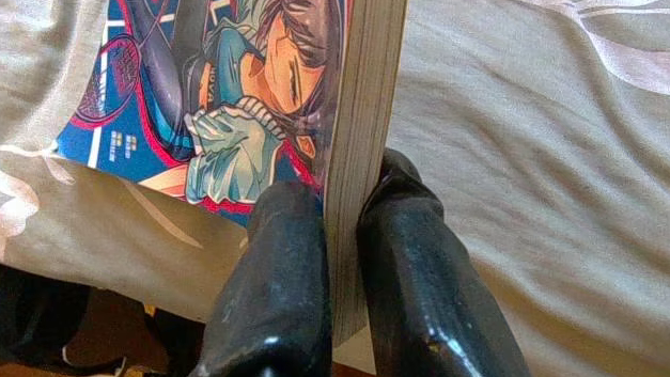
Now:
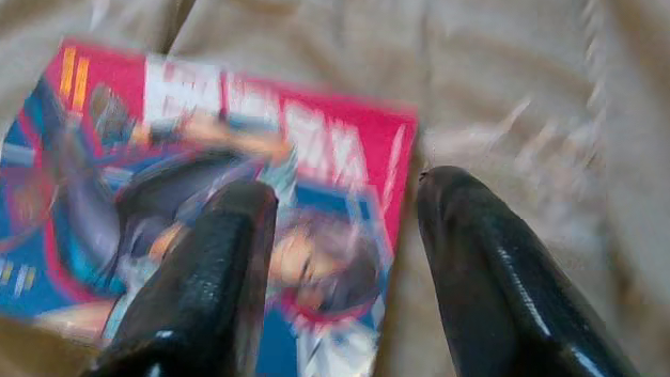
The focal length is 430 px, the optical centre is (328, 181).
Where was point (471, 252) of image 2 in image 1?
on the gripper
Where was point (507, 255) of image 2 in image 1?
on the gripper
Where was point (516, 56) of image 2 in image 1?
out of view
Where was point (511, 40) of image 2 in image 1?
out of view
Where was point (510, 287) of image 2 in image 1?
on the gripper
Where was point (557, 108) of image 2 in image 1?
out of view
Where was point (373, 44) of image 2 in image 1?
out of view
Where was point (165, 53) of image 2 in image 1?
out of view
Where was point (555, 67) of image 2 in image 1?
out of view
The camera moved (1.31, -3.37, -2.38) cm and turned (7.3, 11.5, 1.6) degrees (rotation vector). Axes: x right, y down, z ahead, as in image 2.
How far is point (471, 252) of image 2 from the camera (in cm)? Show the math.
Match in image 1: it moves with the camera, so can't triangulate
Depth ≈ 7.0 cm
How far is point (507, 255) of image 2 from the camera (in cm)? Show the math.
Match in image 1: it moves with the camera, so can't triangulate
Depth ≈ 6.4 cm
